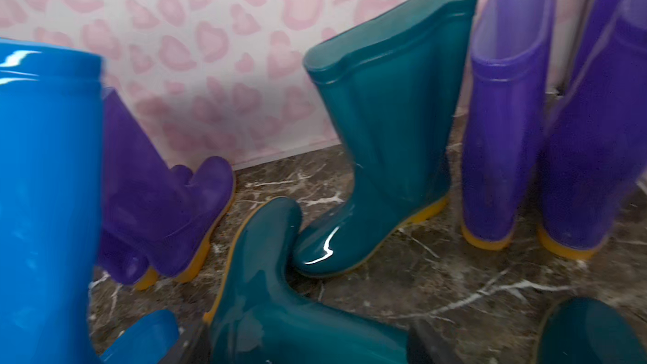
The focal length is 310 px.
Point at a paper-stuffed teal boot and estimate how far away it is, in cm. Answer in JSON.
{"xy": [386, 71], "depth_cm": 26.8}
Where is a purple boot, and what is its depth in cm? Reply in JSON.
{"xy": [163, 208], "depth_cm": 46.0}
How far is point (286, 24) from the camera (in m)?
0.492
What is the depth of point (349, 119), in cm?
28.9
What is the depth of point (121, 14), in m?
0.488
